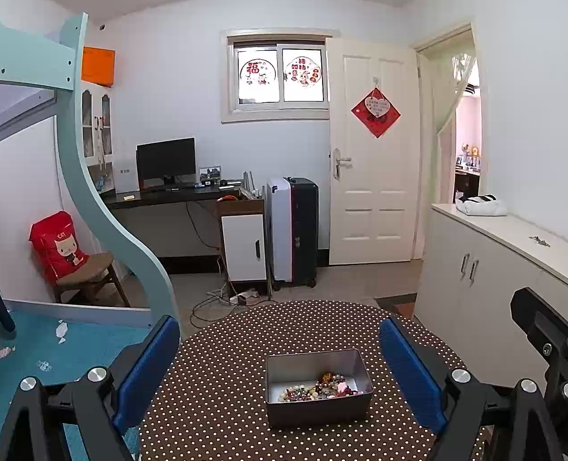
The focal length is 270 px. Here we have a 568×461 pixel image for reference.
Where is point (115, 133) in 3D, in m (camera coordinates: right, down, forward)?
(-1.456, -0.869, 1.956)

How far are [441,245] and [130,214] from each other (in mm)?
2423

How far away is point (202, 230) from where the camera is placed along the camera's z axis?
232.5 centimetres

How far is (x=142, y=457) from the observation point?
0.778 ft

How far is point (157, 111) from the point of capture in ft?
6.50

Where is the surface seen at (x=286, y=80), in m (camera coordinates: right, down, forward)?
(0.027, -1.312, 2.136)

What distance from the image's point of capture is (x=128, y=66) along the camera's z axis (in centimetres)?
181.3

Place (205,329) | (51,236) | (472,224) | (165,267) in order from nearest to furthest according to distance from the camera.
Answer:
(205,329) < (472,224) < (51,236) < (165,267)

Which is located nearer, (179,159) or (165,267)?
(179,159)

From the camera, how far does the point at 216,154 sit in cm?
214.8

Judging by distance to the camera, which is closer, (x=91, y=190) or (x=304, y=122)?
(x=91, y=190)

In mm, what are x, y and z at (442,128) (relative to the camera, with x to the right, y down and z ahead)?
(1385, -915, 2004)

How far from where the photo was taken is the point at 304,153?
2.21 m

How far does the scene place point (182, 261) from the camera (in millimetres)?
2374

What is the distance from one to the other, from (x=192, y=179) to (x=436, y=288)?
6.281 feet

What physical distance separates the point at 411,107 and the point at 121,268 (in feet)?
9.62

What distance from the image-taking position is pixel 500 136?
1177 mm

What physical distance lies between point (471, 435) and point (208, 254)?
2.46 metres

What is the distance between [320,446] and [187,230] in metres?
2.25

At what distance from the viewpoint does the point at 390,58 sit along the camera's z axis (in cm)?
189.5

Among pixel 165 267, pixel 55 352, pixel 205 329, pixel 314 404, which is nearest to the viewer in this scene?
pixel 314 404

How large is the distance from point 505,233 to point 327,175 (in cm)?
158.0

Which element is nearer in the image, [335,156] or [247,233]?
[247,233]
